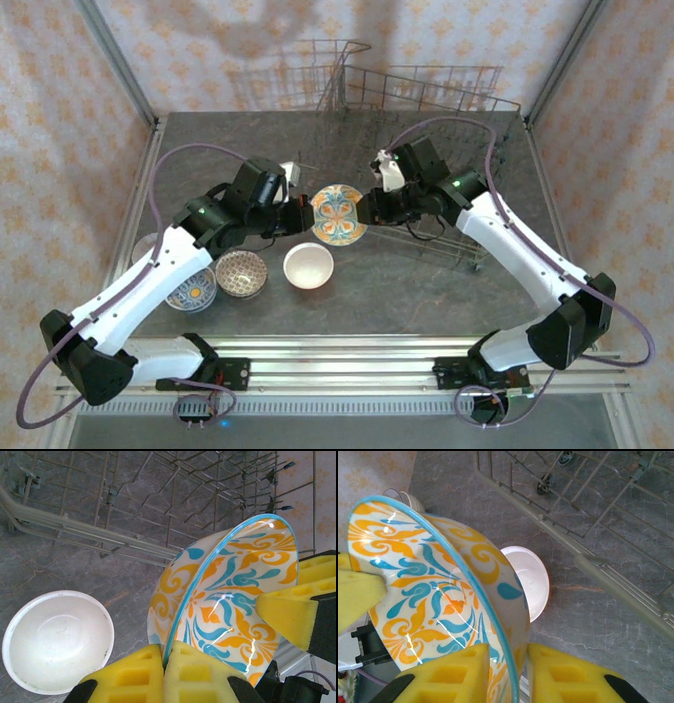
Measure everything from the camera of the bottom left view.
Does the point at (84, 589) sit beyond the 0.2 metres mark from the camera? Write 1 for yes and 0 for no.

1

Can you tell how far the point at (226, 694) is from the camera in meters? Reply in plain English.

Maybe 0.06 metres.

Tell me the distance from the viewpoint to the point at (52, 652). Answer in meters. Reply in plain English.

Roughly 0.27 metres.

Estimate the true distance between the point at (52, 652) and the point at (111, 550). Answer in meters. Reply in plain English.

Around 0.17 metres.

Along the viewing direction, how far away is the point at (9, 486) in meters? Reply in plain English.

The camera is 0.27 metres from the point at (9, 486).

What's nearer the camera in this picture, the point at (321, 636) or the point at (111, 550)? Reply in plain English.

Closer: the point at (321, 636)

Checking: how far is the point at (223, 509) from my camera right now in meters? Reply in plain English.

Looks like 0.50 metres.

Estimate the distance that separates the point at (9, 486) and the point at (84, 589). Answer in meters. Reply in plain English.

I'd say 0.17 metres.

